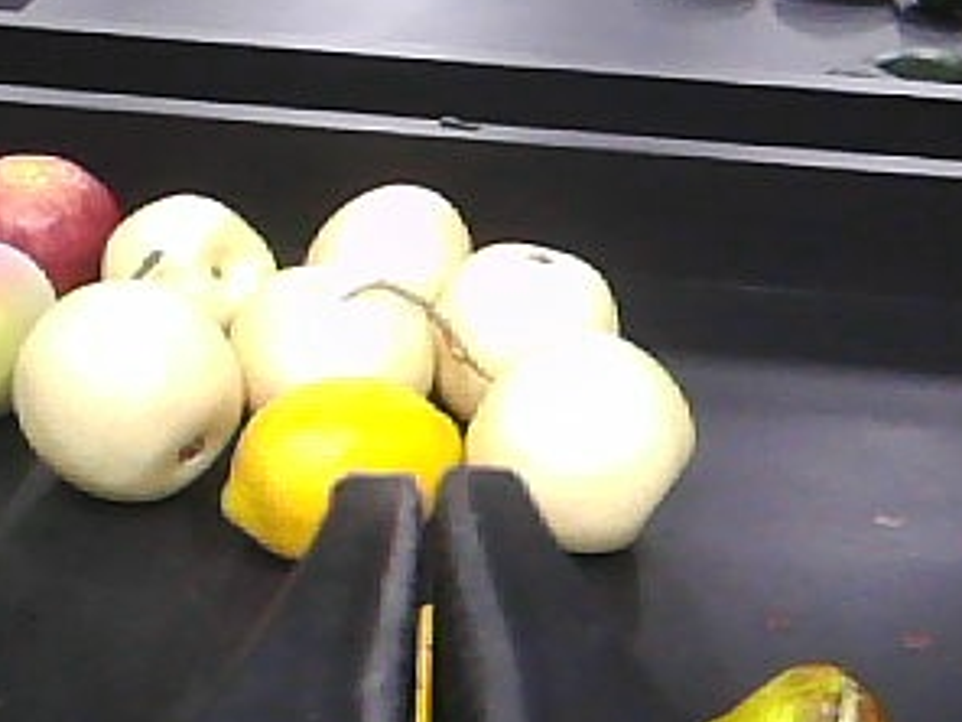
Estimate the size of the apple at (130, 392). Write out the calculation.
Physical size ≈ 8.4 cm
Edge pixels: (49, 311), (205, 467)
Size in pixels = sqrt((205 - 49)^2 + (467 - 311)^2) = 221 px
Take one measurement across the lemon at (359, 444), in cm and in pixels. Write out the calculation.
Physical size ≈ 8.6 cm
Edge pixels: (221, 505), (438, 410)
Size in pixels = sqrt((438 - 221)^2 + (505 - 410)^2) = 237 px
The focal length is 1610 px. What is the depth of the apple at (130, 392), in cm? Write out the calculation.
Depth = focal length * physical size / size in pixels = 1610 * 8.4 / 221 = 61.2 cm
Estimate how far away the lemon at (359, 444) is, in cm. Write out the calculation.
Depth = focal length * physical size / size in pixels = 1610 * 8.6 / 237 = 58.4 cm
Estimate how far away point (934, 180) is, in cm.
80.7
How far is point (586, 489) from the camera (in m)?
0.572
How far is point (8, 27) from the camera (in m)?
0.920
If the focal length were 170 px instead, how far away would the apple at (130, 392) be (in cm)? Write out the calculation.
Depth = focal length * physical size / size in pixels = 170 * 8.4 / 221 = 6.5 cm
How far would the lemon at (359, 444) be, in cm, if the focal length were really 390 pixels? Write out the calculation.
Depth = focal length * physical size / size in pixels = 390 * 8.6 / 237 = 14.2 cm
